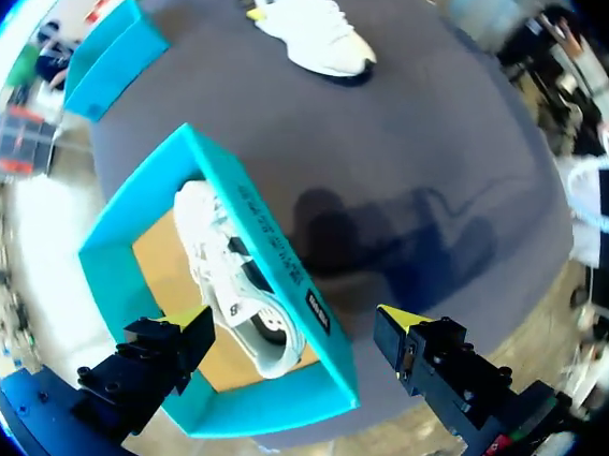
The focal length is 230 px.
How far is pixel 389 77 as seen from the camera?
31.6cm

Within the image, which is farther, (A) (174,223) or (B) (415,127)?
(A) (174,223)

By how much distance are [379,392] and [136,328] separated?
1.405 ft

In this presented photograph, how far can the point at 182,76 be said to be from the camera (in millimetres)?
354

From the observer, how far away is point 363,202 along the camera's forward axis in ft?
1.069

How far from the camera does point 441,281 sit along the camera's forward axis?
1.032ft

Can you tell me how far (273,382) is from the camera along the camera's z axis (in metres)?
0.326

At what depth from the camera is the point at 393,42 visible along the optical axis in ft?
1.021

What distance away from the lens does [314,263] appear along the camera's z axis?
33.5 cm

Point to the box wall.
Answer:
(272, 253)

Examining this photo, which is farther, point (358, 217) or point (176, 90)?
point (176, 90)

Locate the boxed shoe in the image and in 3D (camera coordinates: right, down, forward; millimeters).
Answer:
[228, 282], at (-84, 61, 238)

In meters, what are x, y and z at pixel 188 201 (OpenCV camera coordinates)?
(-0.154, -0.035, 0.274)

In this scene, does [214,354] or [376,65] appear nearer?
[376,65]

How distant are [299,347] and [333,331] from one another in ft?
0.168

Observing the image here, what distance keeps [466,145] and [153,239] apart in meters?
0.594

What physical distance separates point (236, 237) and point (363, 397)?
0.368 metres

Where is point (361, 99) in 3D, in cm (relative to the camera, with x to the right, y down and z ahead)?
(9.6, -21.1, 32.2)

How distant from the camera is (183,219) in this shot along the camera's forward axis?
273mm
